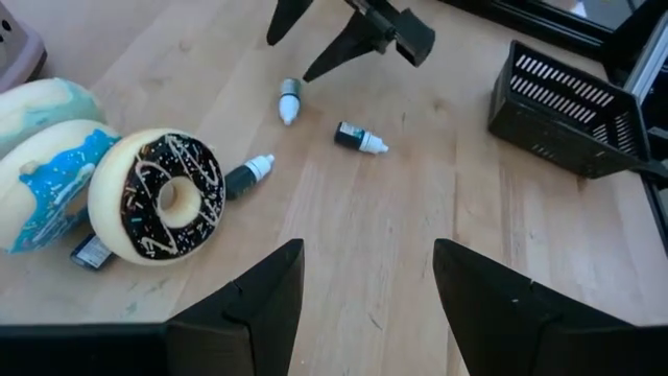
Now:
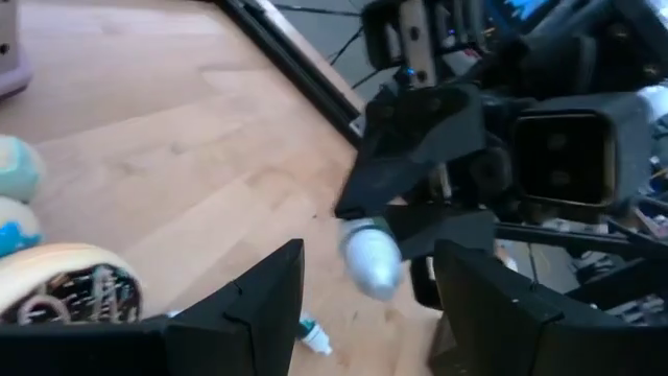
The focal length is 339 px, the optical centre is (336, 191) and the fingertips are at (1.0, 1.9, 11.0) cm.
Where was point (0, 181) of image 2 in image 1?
[67, 110]
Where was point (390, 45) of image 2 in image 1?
out of view
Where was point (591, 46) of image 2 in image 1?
out of view
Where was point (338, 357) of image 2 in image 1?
[399, 152]
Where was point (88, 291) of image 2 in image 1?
[168, 153]
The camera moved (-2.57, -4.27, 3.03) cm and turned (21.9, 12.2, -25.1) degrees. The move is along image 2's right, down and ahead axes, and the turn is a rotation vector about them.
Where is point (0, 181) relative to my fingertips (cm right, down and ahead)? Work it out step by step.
In image 1: (67, 110)
Lens distortion: small
Corrected for the turn = (67, 110) rotated by (-21.9, -12.2, 25.1) degrees = (3, 100)
Parallax in y = 100 - 181 = -81 px
Pixels from centre = 100 - 191 = -91 px
Depth = (focal length * move down - pixels from centre * move ahead) / parallax = (339 * (-4.27) - (-91) * 3.03) / (-81) = (-1447.53 - (-275.73)) / (-81) = -1171.8 / (-81) = 14.5 cm
Right of the camera ≈ -14.6 cm
Down from the camera ≈ -0.4 cm
Offset = (right, down, depth) - fingertips = (-14.6, -0.4, 14.5) - (1.0, 1.9, 11.0) = (-15.6, -2.3, 3.5) cm
Is that point where the fingertips would close? no
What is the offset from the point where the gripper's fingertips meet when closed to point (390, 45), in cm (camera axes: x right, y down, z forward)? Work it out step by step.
In image 1: out of view, so can't triangulate
Depth ≈ 18.0 cm
Right of the camera = (x - centre x) * depth / focal length = (390 - 336) * 18.0 / 339 = 2.9 cm
Down from the camera = (y - centre y) * depth / focal length = (45 - 191) * 18.0 / 339 = -7.8 cm
Offset = (right, down, depth) - fingertips = (2.9, -7.8, 18.0) - (1.0, 1.9, 11.0) = (1.9, -9.7, 7.0) cm
Is that point where the fingertips would close? no
